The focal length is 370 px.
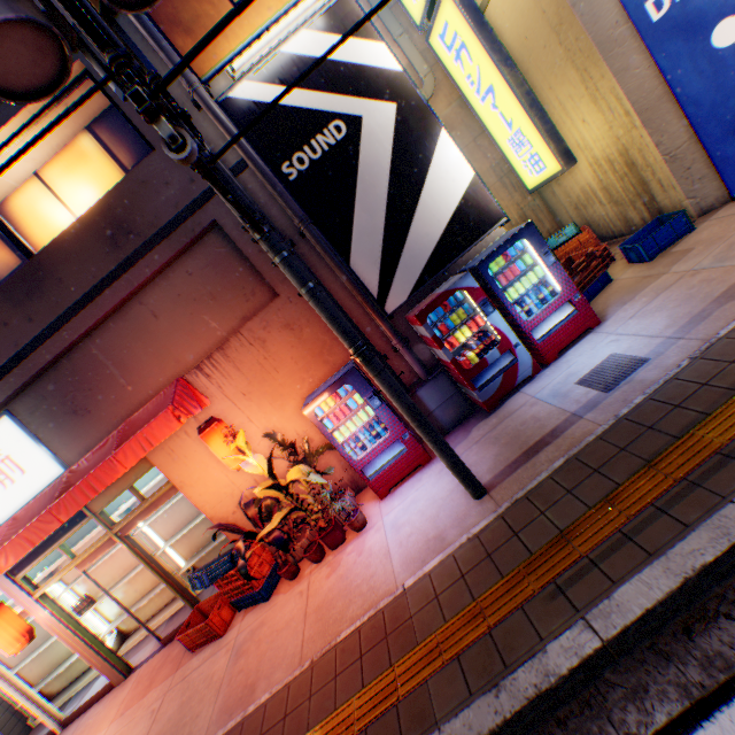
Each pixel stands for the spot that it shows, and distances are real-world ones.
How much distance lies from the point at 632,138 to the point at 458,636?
8522 mm

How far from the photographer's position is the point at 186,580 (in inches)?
336

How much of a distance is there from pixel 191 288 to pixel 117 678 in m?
7.91

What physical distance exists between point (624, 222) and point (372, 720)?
9878 mm

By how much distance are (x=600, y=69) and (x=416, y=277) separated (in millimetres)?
4845

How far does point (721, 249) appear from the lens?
17.8 feet

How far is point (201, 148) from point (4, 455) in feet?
22.6

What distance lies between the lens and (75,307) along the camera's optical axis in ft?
20.4

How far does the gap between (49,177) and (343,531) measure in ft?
27.4

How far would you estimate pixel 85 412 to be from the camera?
676cm

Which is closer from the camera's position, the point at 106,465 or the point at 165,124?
the point at 165,124

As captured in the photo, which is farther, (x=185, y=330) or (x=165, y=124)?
(x=185, y=330)

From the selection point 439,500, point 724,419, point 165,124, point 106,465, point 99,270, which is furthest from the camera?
point 99,270

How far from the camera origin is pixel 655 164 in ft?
22.2

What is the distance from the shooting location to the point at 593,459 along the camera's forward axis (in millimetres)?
3863

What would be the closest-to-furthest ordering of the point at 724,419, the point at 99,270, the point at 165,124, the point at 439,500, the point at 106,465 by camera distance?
the point at 165,124
the point at 724,419
the point at 439,500
the point at 106,465
the point at 99,270

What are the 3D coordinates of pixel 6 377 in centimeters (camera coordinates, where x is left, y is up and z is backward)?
(619, -17, -630)

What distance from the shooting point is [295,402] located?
6.74 m

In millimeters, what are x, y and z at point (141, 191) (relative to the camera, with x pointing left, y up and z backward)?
(3711, 2899, -6043)

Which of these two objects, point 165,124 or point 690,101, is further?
point 690,101

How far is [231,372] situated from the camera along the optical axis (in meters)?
6.57

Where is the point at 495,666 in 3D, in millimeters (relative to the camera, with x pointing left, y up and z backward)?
(-997, -2329, -2861)

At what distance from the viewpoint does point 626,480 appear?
340 centimetres
